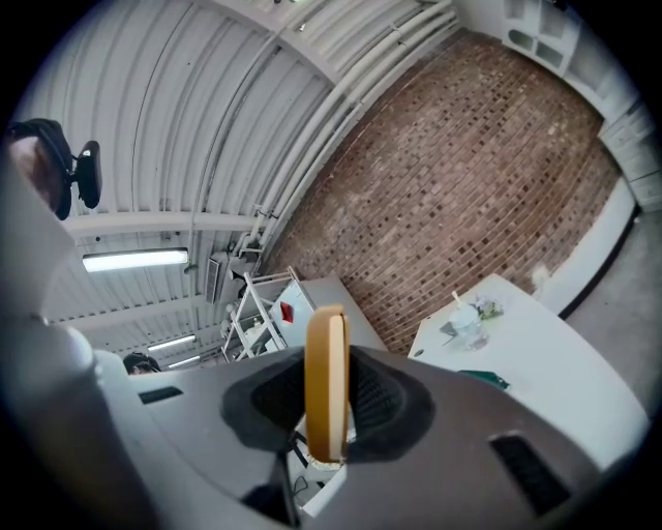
**If I'm looking through this camera, how far away is the surface at (343,130)? No need to be exact.**
1.4 meters

**If I'm looking through this camera, how far away is the surface at (378,261)? No need to be exact.**
1.4 meters

**If I'm looking through this camera, how far away is the surface at (224,155)? No need to be exact.**
1.2 meters

**If I'm looking through this camera, how far away is the surface at (199,306)? No need to be exact.**
2.9 meters

**If I'm looking through this camera, how far away is the surface at (390,234)? No need to be exact.**
1.3 meters

**If I'm looking through this camera, how far away is the surface at (370,140)? No need to be exact.**
1.3 meters

**Compute the norm of the vector from the surface at (370,140) to the surface at (199,306). No need to be exact.**
4.4 meters

